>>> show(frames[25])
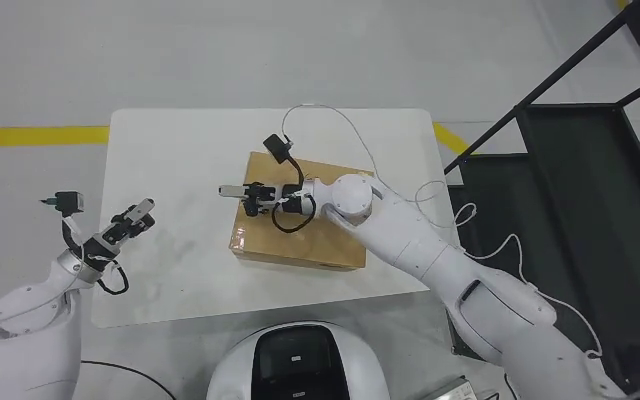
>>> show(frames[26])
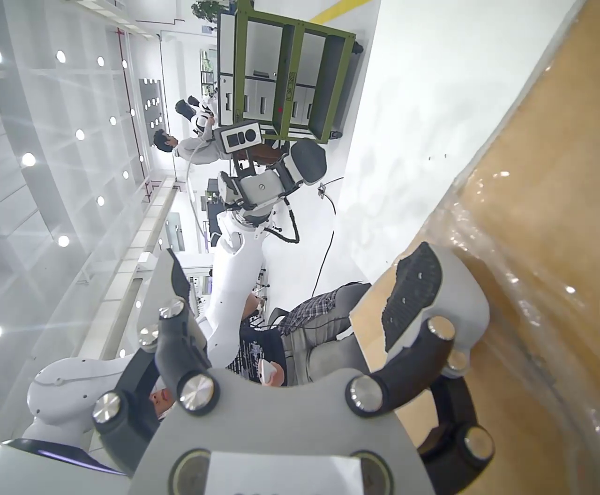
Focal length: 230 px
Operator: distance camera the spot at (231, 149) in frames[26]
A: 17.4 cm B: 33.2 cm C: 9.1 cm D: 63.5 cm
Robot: B
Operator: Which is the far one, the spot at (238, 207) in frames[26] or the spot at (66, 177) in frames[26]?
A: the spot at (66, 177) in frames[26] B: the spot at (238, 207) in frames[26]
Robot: A
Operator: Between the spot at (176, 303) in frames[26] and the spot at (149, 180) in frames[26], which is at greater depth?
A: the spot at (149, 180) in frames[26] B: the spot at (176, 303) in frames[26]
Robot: A
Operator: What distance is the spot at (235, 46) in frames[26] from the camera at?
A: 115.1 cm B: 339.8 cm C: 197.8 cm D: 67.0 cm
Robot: A
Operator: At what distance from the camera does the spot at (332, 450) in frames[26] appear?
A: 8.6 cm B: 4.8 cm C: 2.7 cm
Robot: B
